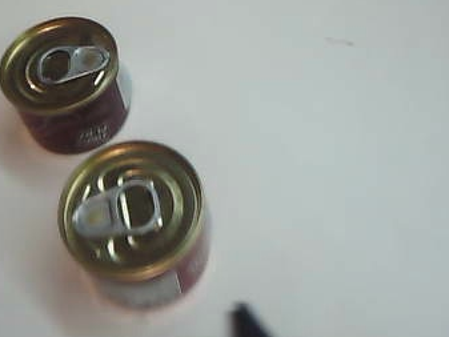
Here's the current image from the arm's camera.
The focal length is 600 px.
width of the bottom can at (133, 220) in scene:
2 in
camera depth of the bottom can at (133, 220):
9 in
